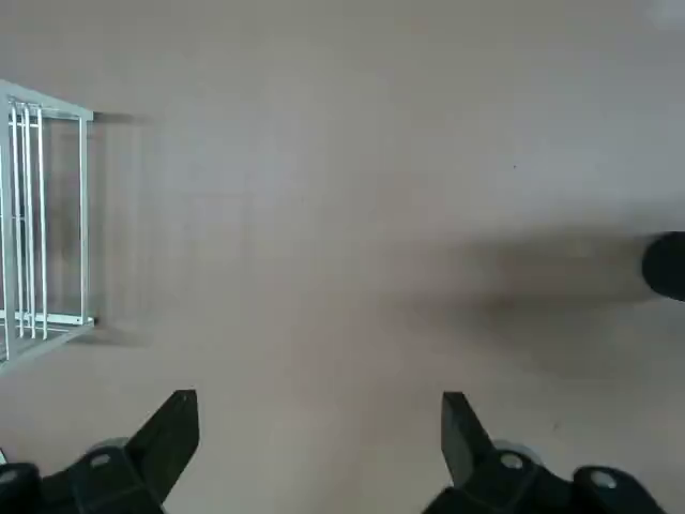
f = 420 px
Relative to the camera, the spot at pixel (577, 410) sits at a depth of 62.9 centimetres.
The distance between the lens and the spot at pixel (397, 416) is 63.5 centimetres.
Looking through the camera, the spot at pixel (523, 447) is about 63.9 centimetres away.
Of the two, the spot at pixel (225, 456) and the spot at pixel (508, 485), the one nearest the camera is the spot at pixel (508, 485).
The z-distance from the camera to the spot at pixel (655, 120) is 56.6 centimetres.
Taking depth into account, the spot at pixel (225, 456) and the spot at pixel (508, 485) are 65.8 centimetres apart.
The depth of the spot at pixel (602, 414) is 62.9 centimetres.
